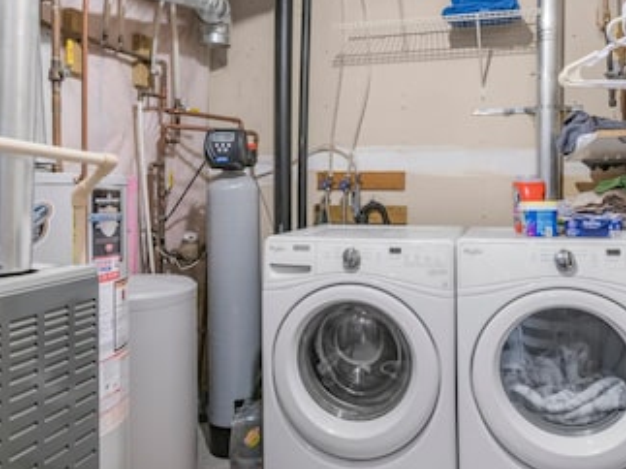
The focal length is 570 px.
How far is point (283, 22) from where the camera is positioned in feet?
8.98

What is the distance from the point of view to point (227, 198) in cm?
243

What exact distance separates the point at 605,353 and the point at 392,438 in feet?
2.55

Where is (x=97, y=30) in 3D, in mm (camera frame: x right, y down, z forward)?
(-902, -872, 2411)

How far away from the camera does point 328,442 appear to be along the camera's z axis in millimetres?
1996

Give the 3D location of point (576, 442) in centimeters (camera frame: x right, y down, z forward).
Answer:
(82, 64, 176)

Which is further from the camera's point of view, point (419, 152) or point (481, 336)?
point (419, 152)

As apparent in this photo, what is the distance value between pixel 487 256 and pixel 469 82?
116cm

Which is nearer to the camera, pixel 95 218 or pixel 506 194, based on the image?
pixel 95 218

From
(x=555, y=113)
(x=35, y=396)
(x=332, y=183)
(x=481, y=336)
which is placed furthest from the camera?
(x=332, y=183)

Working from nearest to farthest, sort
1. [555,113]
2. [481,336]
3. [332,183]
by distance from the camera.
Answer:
[481,336]
[555,113]
[332,183]

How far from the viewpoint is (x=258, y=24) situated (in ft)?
9.82

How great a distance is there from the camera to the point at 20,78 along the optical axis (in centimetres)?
108

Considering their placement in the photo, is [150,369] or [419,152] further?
[419,152]

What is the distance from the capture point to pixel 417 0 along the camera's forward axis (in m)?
2.70

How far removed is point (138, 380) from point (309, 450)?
63 cm

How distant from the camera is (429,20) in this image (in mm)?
2670

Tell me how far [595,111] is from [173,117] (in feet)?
6.57

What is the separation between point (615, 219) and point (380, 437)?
1066 millimetres

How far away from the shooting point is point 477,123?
2.63 m

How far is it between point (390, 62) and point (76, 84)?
1434 mm

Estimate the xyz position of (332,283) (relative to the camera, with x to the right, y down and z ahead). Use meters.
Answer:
(0.07, 0.16, 1.95)

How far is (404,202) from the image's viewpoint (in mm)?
2773
